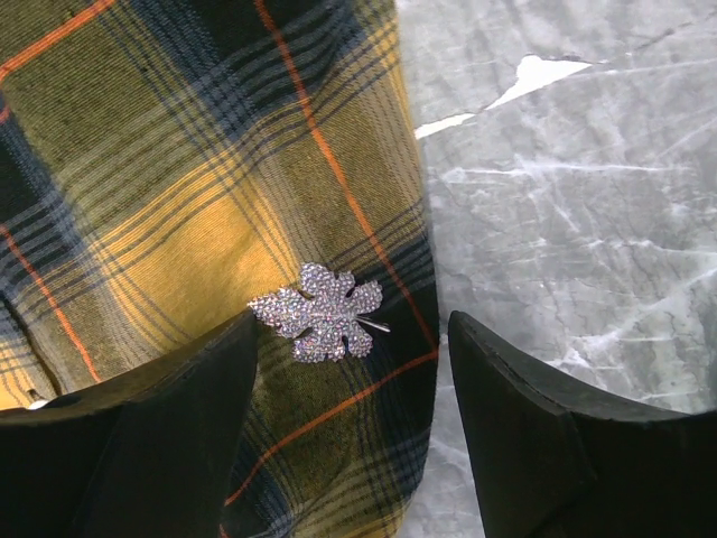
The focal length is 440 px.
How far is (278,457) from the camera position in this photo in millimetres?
149

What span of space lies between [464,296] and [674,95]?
0.295 feet

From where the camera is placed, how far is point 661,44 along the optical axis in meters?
0.13

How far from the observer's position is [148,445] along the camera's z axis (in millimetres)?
76

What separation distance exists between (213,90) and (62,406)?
0.07 meters

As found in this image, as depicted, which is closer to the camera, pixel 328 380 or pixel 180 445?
pixel 180 445

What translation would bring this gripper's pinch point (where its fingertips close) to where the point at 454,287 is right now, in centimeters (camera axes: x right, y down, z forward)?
(3.5, -1.1, 0.3)

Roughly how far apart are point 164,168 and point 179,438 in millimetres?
65

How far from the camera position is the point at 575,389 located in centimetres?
8.2

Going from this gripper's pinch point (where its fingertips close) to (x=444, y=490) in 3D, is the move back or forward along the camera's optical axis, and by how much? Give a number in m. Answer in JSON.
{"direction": "forward", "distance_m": 0.026}

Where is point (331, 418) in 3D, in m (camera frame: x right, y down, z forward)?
(-0.012, 0.051, 0.148)

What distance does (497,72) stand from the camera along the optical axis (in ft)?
0.44

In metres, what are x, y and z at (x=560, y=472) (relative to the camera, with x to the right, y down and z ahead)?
(0.028, 0.030, 0.063)

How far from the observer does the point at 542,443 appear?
0.227ft

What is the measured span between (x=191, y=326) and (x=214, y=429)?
0.111ft

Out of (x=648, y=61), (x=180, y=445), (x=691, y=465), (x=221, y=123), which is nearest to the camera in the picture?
(x=691, y=465)

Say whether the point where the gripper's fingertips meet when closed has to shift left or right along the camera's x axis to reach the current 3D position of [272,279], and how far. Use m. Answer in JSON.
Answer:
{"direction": "left", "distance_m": 0.024}

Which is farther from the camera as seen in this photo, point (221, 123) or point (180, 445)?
point (221, 123)

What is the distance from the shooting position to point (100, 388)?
3.36 inches

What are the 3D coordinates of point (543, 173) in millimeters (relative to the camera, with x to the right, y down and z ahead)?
(57, -30, 141)

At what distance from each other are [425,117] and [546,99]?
38 mm

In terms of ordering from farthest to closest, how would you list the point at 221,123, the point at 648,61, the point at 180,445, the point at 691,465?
1. the point at 648,61
2. the point at 221,123
3. the point at 180,445
4. the point at 691,465

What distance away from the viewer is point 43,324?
0.437 ft

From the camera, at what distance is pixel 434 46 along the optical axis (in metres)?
0.13

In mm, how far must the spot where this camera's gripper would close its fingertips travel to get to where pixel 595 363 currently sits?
90

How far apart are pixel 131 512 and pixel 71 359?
0.264 feet
